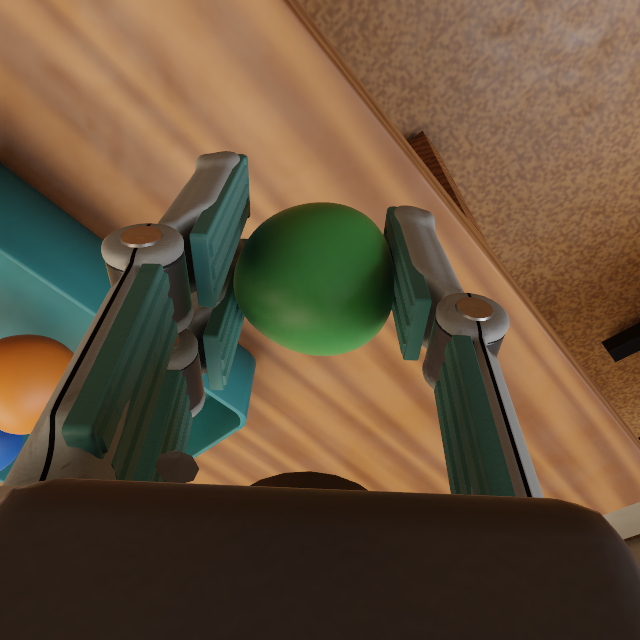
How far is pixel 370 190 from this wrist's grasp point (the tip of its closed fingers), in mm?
111

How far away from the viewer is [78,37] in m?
0.193

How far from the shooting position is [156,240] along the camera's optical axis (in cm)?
8.9

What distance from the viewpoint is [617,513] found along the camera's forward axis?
168.2 centimetres

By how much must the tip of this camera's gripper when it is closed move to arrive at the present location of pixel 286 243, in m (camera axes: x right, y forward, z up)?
(-0.007, -0.016, 0.002)

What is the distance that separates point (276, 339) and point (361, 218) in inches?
1.52

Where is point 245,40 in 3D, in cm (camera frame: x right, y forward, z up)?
(-3.0, 19.2, 11.2)

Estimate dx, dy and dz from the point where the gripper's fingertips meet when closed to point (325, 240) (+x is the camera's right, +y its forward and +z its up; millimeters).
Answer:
(2, -16, 3)

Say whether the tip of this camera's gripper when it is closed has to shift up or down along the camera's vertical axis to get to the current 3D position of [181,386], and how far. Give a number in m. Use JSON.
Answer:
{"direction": "down", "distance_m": 0.030}

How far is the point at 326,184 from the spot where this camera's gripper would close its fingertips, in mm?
108

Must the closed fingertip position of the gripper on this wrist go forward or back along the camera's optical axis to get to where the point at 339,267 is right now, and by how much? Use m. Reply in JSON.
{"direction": "back", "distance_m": 0.019}

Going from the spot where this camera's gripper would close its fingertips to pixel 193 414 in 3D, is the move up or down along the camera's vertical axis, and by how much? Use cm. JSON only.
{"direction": "down", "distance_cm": 3.9}

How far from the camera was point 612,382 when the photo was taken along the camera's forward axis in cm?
139.0

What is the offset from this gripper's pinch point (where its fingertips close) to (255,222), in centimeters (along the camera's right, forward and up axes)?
(-3.1, 10.9, 3.3)

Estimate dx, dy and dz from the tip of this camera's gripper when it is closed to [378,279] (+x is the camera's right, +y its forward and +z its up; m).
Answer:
(0.015, -0.014, -0.006)

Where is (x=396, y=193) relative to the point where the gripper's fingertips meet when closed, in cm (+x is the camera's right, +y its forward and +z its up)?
(3.8, 9.9, 4.4)

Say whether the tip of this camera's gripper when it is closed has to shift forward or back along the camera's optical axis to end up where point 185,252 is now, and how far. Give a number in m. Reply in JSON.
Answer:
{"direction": "back", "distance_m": 0.029}

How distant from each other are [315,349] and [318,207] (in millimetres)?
37

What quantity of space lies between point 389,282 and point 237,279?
38 mm

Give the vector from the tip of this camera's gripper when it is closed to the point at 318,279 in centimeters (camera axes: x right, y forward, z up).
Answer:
(0.1, -2.0, -0.7)
